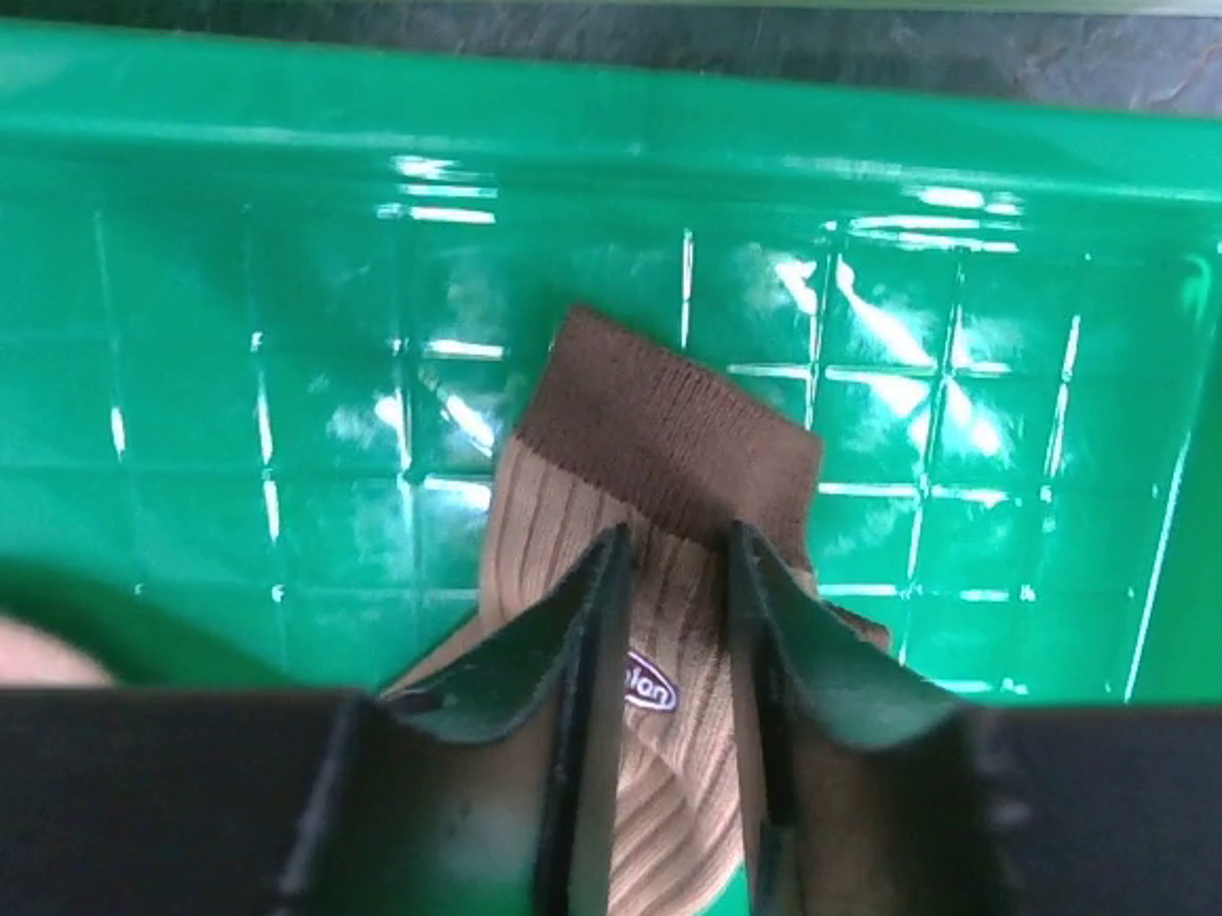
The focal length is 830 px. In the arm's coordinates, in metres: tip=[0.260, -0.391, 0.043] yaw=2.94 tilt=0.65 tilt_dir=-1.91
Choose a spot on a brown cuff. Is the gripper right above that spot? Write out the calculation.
Brown cuff: pixel (665, 429)
Going straight down, the gripper lands at: (675, 536)
Gap right in the image ≈ -0.001 m
Gap up in the image ≈ 0.019 m
Image right, in the arm's axes = (cos(yaw), sin(yaw)) = (cos(2.94), sin(2.94)) = (-0.980, 0.200)
Image up, in the arm's axes = (-sin(yaw), cos(yaw)) = (-0.200, -0.980)
Move = gap right × image right + gap up × image up = -0.001 × (-0.980, 0.200) + 0.019 × (-0.200, -0.980) = (-0.003, -0.019) m
Target = tip + move = (0.260, -0.391) + (-0.003, -0.019) = (0.257, -0.410) m
Length of the move = √((-0.003)² + (-0.019)²) = 0.019 m
Lined up (within 0.02 m)? 0.019 < 0.02, so yes
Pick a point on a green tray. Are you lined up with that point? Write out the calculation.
Green tray: pixel (254, 250)
Going straight down, the gripper lands at: (675, 536)
Gap right in the image ≈ -0.077 m
Gap up in the image ≈ 0.053 m
Image right, in the arm's axes = (cos(yaw), sin(yaw)) = (cos(2.94), sin(2.94)) = (-0.980, 0.200)
Image up, in the arm's axes = (-sin(yaw), cos(yaw)) = (-0.200, -0.980)
Move = gap right × image right + gap up × image up = -0.077 × (-0.980, 0.200) + 0.053 × (-0.200, -0.980) = (0.065, -0.067) m
Target = tip + move = (0.260, -0.391) + (0.065, -0.067) = (0.325, -0.458) m
Length of the move = √(0.065² + (-0.067)²) = 0.093 m
Lined up (within 0.02 m)? 0.093 ≥ 0.02, so no
